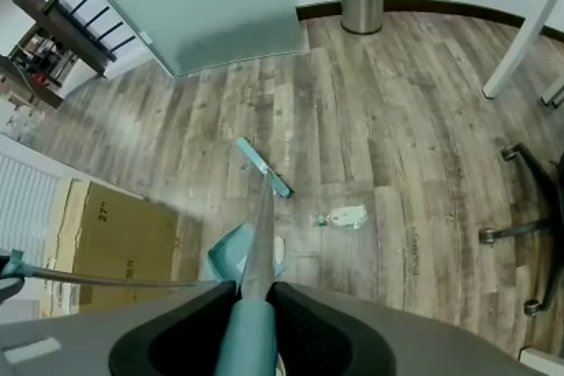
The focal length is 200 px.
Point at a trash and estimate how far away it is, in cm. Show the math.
Position in the image: (354, 218)
Opposite edges: (313, 217), (366, 217)
Apparent span = 366 − 313 = 53 px
Physical span ≈ 18.7 cm
Depth = focal length × physical span / apparent span = 200 × 18.7 / 53 = 70.6 cm
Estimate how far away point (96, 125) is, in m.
1.511
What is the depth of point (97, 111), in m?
1.595
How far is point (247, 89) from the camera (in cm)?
104.4
